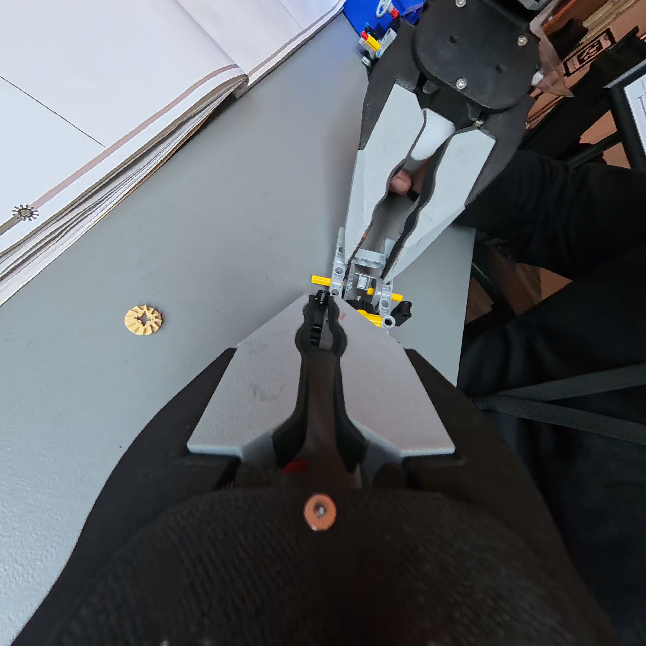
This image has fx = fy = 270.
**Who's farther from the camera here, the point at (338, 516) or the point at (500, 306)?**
Out of the point at (338, 516) and the point at (500, 306), the one further from the camera is the point at (500, 306).

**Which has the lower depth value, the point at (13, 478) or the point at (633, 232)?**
Between the point at (13, 478) and the point at (633, 232), the one more in the foreground is the point at (13, 478).

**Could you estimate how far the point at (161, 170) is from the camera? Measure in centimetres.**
The picture puts the point at (161, 170) at a depth of 13.7cm.

